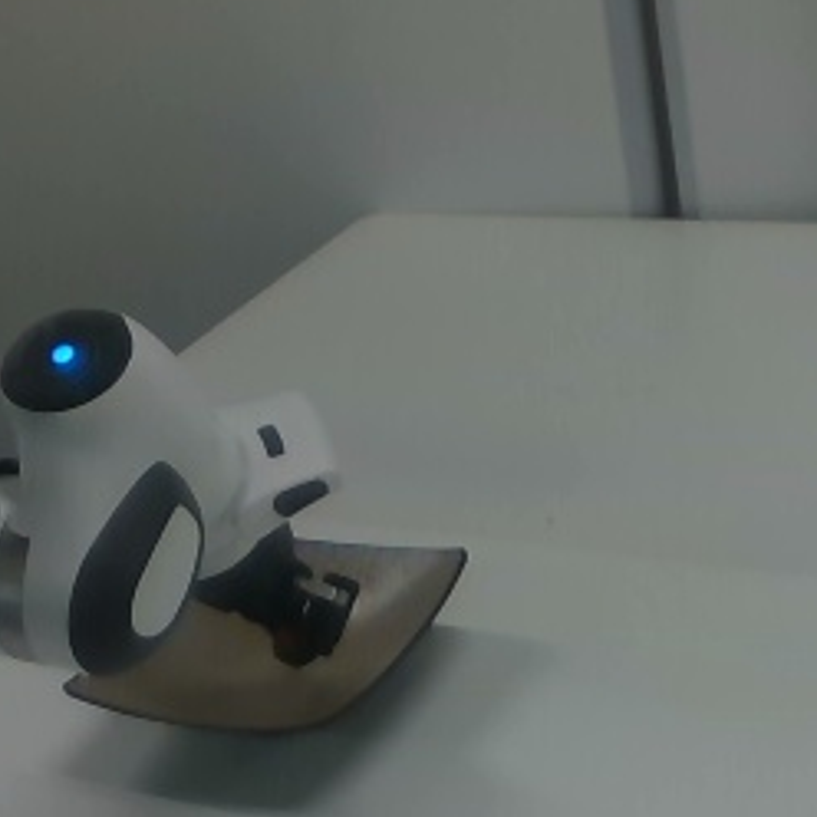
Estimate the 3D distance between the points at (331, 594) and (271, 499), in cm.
11.1
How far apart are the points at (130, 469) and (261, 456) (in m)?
0.123
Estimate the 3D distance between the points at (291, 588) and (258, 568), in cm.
4.0
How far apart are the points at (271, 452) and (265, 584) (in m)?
0.095
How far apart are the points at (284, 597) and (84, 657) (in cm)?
22.3
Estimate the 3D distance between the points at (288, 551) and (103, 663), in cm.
19.7
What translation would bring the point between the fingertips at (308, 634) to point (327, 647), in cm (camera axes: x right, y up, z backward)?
1.4, -0.9, 1.8
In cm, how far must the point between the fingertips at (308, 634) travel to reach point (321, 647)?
2.9
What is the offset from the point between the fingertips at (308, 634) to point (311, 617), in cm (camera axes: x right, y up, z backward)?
0.7, 1.0, 5.3
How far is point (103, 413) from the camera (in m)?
0.984
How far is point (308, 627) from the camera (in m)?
1.254
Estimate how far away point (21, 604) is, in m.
0.994
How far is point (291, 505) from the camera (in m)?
1.124
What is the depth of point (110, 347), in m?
0.993
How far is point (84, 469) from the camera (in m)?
0.989
